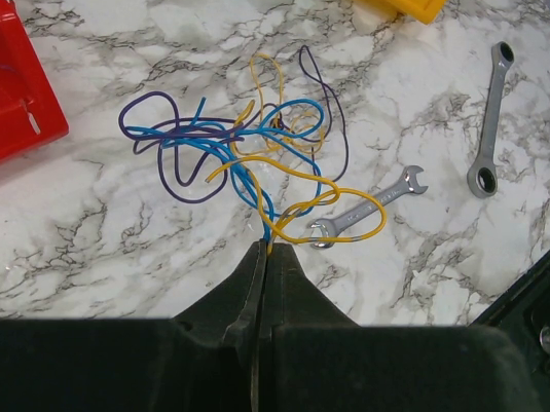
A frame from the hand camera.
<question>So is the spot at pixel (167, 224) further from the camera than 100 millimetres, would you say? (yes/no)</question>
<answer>Yes</answer>
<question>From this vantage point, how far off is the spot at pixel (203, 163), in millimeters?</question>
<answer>294</answer>
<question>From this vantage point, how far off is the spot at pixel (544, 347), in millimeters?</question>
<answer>407</answer>
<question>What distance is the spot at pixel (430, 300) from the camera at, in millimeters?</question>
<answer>364</answer>
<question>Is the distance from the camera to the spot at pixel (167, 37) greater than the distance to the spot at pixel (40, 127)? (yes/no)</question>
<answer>Yes</answer>
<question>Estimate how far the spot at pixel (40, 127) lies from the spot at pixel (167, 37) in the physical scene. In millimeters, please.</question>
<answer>128</answer>
